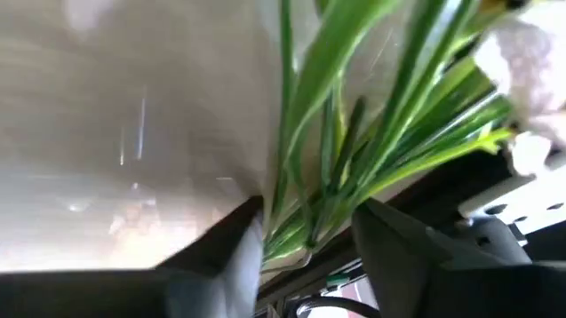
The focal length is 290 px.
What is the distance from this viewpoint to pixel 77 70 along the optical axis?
0.05m

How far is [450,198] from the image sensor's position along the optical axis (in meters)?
0.12

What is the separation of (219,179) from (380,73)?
2.13 inches

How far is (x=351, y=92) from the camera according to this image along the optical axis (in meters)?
0.07

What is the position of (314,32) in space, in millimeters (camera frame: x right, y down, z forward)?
(6, -26, 58)

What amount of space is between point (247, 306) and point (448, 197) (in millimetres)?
94

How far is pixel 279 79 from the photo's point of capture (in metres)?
0.06

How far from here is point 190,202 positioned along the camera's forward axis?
0.311 feet

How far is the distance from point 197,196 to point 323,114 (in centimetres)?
4.8

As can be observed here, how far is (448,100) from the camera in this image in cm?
8.3

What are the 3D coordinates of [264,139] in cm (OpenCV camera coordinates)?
(-0.5, -0.5, 7.8)

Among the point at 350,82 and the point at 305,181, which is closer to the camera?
the point at 350,82

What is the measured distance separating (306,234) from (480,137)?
67 mm

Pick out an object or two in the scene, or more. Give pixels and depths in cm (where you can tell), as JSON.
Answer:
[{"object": "blossoms", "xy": [532, 71]}, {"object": "stalks", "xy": [305, 234], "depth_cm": 11.0}]

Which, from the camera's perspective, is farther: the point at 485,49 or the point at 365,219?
the point at 365,219

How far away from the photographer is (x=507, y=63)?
0.07 meters

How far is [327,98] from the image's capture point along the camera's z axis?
0.237ft
